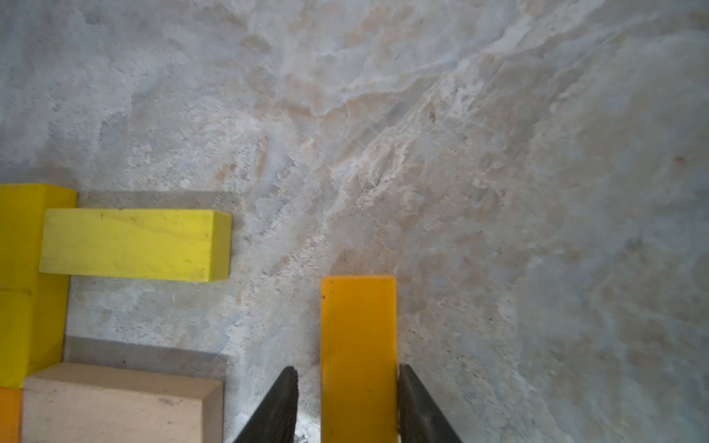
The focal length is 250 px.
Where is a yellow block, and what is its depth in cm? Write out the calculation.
Pixel: (358, 303)
Edge pixels: (321, 359), (396, 359)
Size in pixels = 396 - 321 = 75 px
Real size ≈ 2.7 cm
Depth = focal length × real size / size in pixels = 250 × 2.7 / 75 = 9.0 cm
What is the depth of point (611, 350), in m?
0.10
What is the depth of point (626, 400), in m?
0.09
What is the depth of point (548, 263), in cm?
10.1
